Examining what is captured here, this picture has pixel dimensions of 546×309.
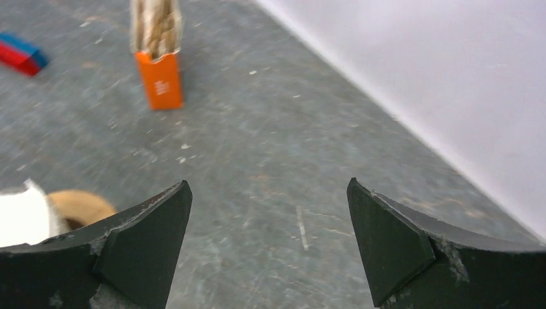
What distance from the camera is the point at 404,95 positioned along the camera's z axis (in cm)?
55.9

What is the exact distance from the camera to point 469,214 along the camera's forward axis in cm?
51.8

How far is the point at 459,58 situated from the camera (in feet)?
1.483

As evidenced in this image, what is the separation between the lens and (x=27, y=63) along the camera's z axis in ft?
1.435

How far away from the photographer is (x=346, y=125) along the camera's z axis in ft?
1.777

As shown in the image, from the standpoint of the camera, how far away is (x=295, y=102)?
0.541 meters

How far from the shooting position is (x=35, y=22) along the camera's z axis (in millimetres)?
497

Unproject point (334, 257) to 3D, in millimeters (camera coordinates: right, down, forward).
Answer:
(98, 160, 434)

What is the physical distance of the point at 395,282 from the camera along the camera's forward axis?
9.3cm

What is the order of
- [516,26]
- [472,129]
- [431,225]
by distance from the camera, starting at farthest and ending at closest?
[472,129]
[516,26]
[431,225]

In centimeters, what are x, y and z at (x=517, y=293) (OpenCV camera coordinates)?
(4.6, 2.6, 5.1)

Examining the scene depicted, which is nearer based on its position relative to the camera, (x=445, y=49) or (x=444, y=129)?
(x=445, y=49)

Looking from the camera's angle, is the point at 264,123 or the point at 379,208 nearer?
the point at 379,208

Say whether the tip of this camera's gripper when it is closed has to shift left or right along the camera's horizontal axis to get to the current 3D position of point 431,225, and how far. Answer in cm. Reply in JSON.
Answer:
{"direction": "right", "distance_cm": 5.1}

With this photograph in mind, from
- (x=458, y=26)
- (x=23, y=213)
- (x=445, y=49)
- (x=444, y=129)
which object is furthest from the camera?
(x=444, y=129)

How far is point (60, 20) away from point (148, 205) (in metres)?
0.593

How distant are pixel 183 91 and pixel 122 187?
197mm

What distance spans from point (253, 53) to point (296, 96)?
0.424 ft

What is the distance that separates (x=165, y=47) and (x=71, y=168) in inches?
8.99

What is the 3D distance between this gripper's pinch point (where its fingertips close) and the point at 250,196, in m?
0.303

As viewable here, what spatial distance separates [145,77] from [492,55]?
51.9cm

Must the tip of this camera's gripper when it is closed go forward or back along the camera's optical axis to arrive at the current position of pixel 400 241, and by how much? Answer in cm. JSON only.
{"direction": "back", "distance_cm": 6.0}

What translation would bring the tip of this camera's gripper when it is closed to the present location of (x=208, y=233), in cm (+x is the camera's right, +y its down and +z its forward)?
(-9.1, 9.9, 26.2)

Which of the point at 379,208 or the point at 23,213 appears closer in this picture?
the point at 379,208

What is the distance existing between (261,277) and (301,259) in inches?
2.59

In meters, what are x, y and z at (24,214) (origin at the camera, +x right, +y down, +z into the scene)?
(-0.190, 0.046, 0.212)

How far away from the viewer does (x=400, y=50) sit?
1.669ft
